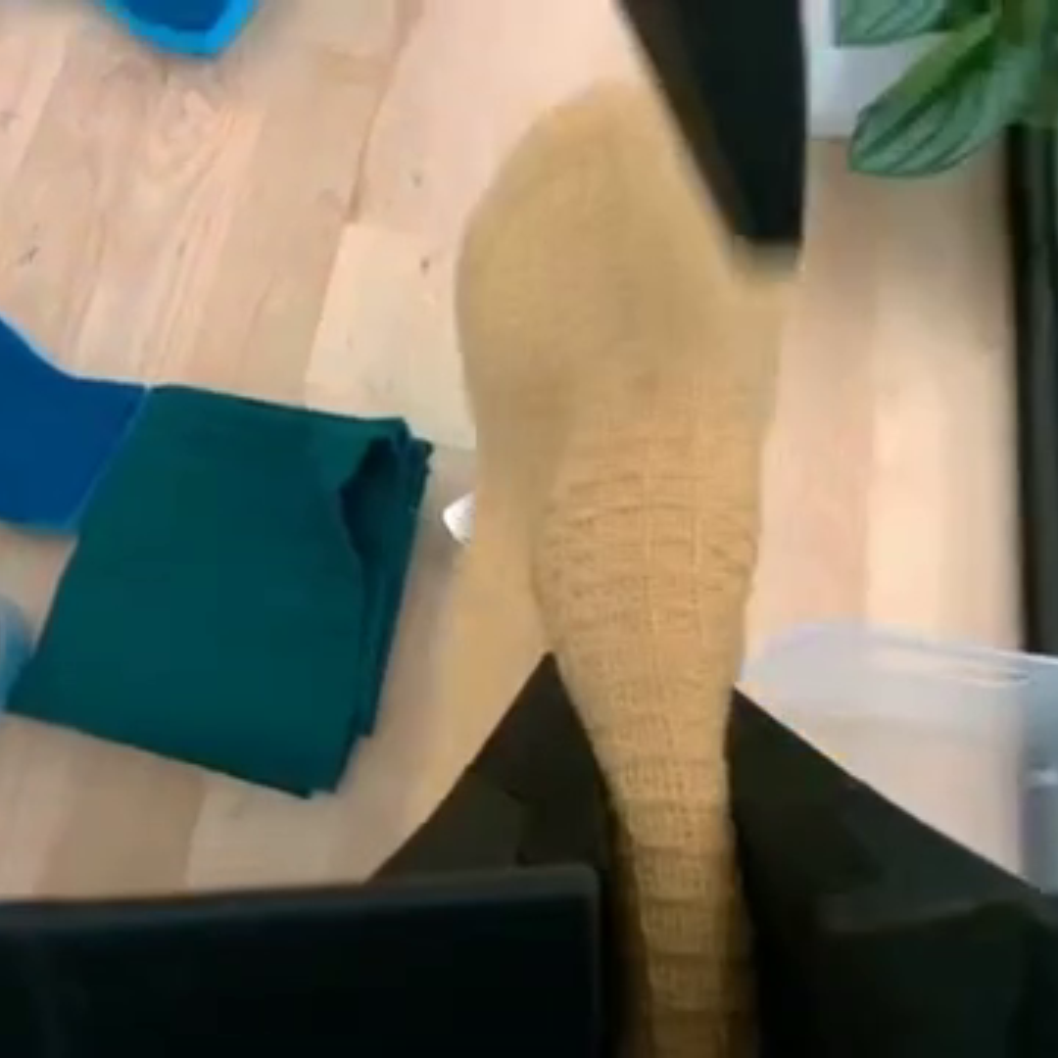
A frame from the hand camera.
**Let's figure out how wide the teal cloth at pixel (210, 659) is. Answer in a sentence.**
To fit around the teal cloth at pixel (210, 659), the fingers should spread 119 millimetres.

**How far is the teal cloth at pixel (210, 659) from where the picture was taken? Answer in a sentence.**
The estimated depth of the teal cloth at pixel (210, 659) from the camera is 329 millimetres.

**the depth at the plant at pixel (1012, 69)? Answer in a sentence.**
Relative to the camera, the plant at pixel (1012, 69) sits at a depth of 358 millimetres.

